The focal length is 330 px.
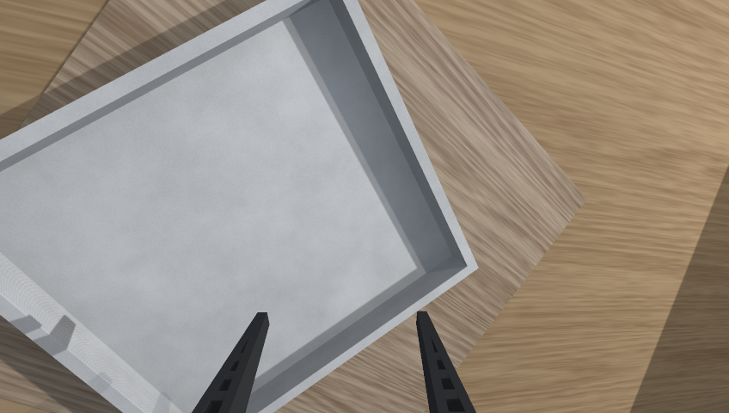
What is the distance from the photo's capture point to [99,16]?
0.18m

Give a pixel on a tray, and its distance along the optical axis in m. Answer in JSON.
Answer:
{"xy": [226, 212], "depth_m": 0.217}

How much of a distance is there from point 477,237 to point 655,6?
0.814 feet

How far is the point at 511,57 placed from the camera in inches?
10.07

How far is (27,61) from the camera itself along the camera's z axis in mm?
173

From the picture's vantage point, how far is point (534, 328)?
1.116 ft

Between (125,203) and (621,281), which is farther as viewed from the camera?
(621,281)

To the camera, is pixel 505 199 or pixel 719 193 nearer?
pixel 505 199

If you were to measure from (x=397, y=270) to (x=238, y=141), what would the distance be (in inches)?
5.97

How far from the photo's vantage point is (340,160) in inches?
9.11

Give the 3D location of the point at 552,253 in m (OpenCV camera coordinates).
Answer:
(0.181, 0.045, 0.321)

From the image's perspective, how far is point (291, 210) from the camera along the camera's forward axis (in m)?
0.23

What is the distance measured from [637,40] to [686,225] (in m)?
0.22

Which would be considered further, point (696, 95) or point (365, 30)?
point (696, 95)

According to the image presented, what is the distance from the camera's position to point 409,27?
0.741ft

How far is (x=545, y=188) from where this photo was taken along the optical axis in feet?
0.97

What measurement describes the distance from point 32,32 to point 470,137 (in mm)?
271

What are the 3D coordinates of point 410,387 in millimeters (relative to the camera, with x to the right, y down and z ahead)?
(42, 167, 308)
